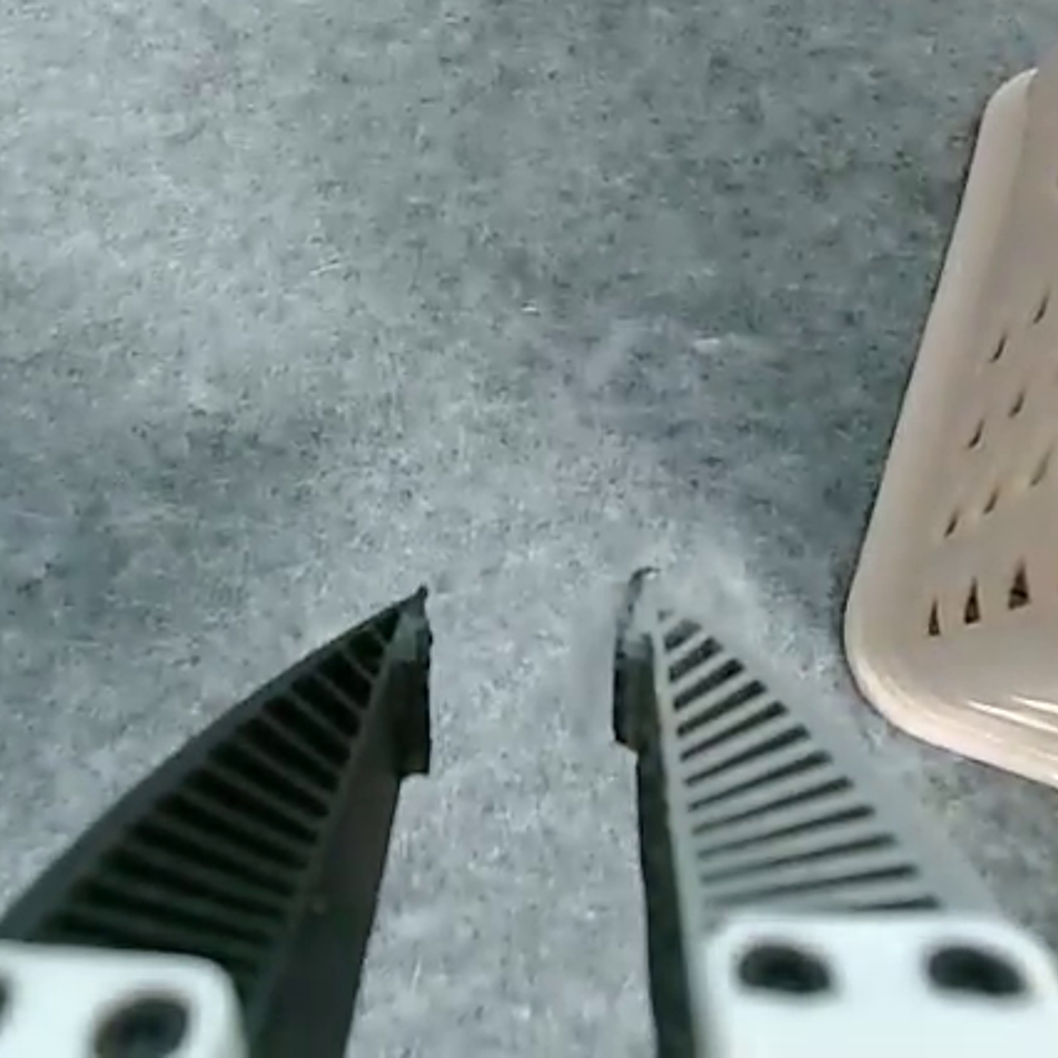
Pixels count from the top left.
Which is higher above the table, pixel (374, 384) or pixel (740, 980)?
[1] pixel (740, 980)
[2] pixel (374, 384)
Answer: [1] pixel (740, 980)
